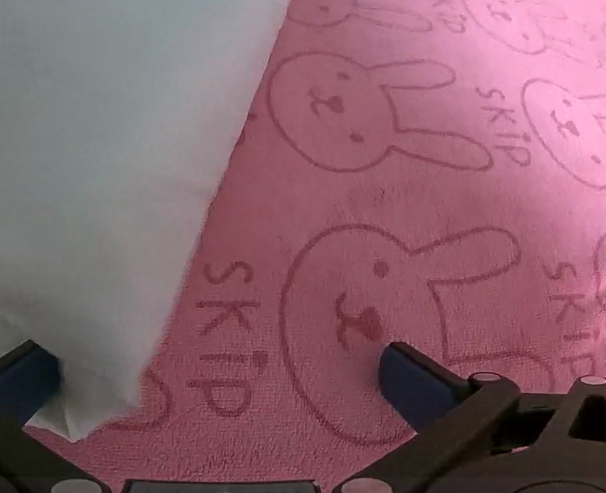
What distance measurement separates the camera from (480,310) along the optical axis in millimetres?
179

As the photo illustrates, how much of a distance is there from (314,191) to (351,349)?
0.065 meters

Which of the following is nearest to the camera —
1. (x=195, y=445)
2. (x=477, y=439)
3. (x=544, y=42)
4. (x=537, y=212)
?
(x=477, y=439)

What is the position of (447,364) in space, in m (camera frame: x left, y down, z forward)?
(-0.052, 0.041, 0.168)

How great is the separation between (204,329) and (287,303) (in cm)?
3.0

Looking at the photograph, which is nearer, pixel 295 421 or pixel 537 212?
pixel 295 421

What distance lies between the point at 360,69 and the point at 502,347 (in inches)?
5.74

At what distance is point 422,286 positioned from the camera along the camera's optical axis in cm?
18.1

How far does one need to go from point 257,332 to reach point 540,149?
16.8 centimetres

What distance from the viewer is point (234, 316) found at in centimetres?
16.6

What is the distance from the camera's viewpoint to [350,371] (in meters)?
0.163

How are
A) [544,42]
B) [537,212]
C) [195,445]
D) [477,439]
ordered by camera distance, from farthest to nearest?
[544,42]
[537,212]
[195,445]
[477,439]

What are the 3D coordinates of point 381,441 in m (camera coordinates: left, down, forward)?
(-0.027, 0.062, 0.152)

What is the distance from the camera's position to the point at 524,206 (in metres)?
0.208

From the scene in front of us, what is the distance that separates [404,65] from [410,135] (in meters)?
0.049

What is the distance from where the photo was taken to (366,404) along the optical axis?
0.158 meters

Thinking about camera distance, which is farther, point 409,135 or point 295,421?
point 409,135

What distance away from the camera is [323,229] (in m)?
0.188

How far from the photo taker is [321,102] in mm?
221

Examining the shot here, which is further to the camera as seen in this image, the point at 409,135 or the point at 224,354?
the point at 409,135

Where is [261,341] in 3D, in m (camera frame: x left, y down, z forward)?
(0.013, 0.031, 0.163)

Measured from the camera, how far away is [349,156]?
0.207 metres

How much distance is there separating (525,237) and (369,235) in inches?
2.82
